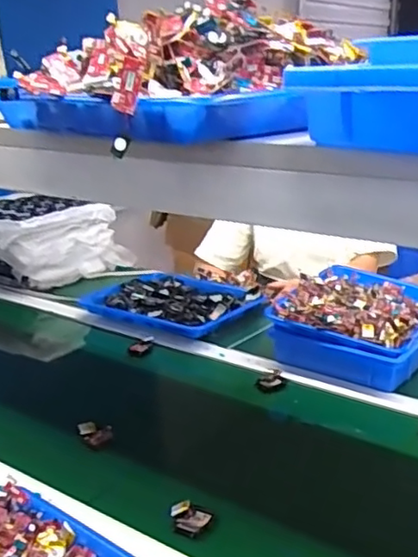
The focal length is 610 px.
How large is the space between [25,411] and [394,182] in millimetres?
1291

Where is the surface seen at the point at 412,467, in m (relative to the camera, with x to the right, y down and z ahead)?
(0.273, 0.253, 0.759)

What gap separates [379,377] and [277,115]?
0.55m

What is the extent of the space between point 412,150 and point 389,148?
0.01 meters

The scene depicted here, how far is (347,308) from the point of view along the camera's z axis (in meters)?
0.98

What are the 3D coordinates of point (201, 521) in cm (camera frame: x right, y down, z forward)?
(-0.8, 27.1, 64.5)

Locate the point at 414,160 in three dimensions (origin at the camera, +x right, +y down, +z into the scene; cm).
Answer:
(11.5, -6.4, 33.8)

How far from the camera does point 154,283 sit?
1.30 m

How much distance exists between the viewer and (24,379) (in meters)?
1.53

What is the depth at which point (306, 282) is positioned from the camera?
108.1 cm

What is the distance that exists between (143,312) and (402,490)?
0.59m

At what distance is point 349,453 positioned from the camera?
30.49 inches

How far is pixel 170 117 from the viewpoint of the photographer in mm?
384

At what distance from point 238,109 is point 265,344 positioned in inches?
29.94

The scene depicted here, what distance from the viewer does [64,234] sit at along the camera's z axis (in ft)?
4.54

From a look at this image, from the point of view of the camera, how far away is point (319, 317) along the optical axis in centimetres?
95.6

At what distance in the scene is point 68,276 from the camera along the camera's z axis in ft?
4.61
